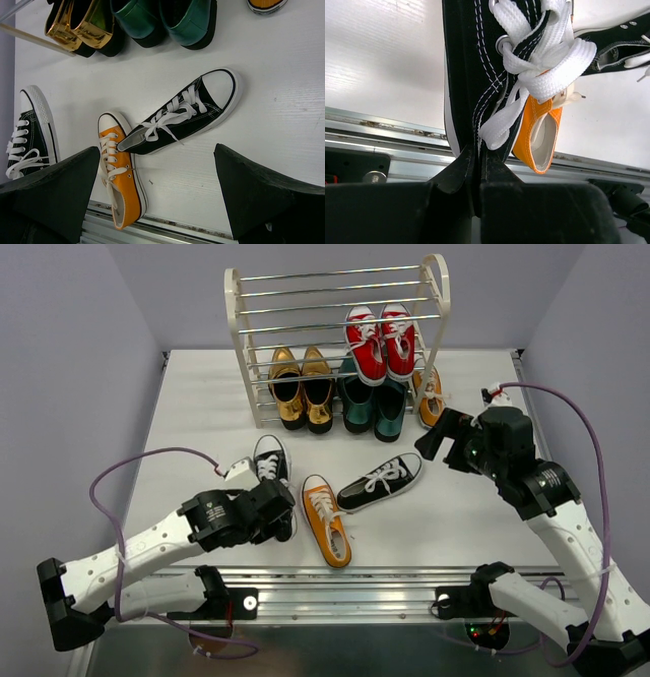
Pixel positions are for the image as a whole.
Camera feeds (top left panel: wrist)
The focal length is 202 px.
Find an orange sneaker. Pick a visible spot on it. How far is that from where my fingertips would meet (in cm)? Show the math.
Where the fingertips would meet: at (156, 149), depth: about 14.9 cm
Orange sneaker: at (120, 175), depth: about 40.4 cm
Forward = object depth - fingertip depth = 40.4 - 14.9 = 25.5 cm
Right of the fingertips: about -8.0 cm
Down from the fingertips: about 8.6 cm
Total distance = sqrt(forward^2 + right^2 + down^2) = sqrt(25.5^2 + (-8.0)^2 + 8.6^2) = 28.1 cm
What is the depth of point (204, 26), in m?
0.337
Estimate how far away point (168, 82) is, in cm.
42.4
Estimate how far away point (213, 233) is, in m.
0.374
